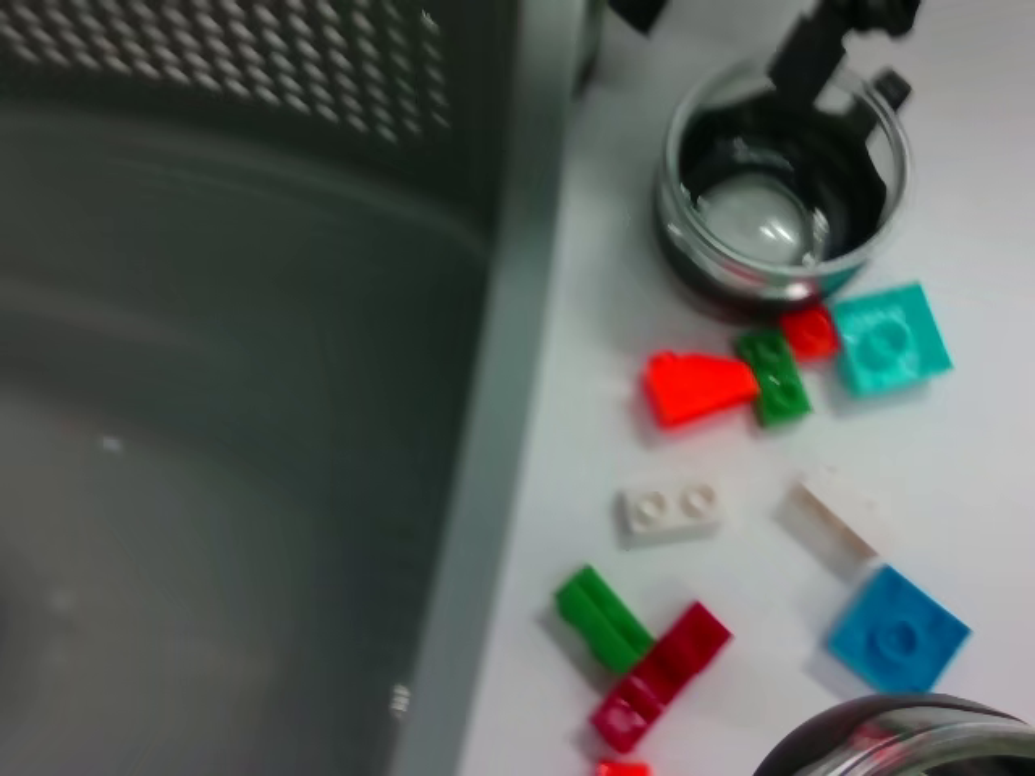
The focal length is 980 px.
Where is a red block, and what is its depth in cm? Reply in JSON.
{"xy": [691, 387], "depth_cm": 32.3}
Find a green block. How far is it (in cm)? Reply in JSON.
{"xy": [781, 403], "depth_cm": 32.5}
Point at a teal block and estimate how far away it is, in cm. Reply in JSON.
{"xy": [893, 348], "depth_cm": 33.1}
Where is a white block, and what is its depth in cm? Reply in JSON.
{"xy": [673, 510], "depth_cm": 31.6}
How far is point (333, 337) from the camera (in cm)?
33.6
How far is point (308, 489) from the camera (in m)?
0.324
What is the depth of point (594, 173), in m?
0.357
